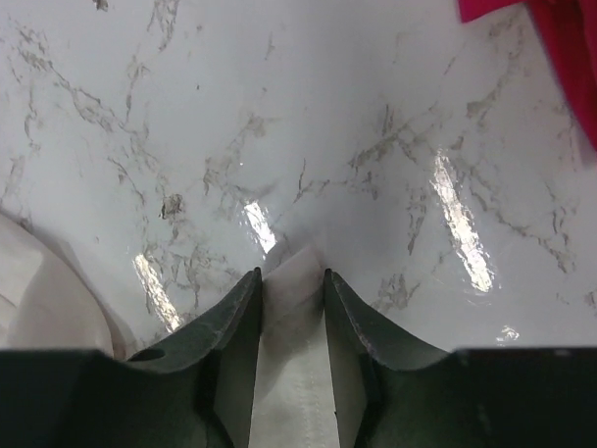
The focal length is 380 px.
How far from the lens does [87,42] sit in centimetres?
15.2

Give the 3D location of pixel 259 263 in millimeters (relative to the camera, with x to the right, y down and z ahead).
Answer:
(-16, 16, 158)

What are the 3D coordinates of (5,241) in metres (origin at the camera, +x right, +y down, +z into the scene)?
(-0.141, 0.008, 0.181)

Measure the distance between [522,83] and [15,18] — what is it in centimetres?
19.6

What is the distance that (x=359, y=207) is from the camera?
0.144 metres

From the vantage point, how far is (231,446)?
80mm

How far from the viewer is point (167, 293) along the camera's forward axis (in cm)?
17.1

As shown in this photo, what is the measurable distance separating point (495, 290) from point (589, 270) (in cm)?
3.1

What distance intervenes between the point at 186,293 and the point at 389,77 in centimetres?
12.0

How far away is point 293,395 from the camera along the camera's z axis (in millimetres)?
169

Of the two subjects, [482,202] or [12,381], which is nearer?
[12,381]

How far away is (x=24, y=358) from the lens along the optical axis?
0.034 meters

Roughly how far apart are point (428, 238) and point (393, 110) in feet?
0.157

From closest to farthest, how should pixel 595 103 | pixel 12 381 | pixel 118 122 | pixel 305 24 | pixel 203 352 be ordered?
pixel 12 381, pixel 203 352, pixel 595 103, pixel 305 24, pixel 118 122

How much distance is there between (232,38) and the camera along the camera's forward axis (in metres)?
0.140

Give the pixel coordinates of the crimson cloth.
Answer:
(573,50)

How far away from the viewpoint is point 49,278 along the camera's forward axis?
0.183 metres

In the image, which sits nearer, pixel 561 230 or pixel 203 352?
pixel 203 352
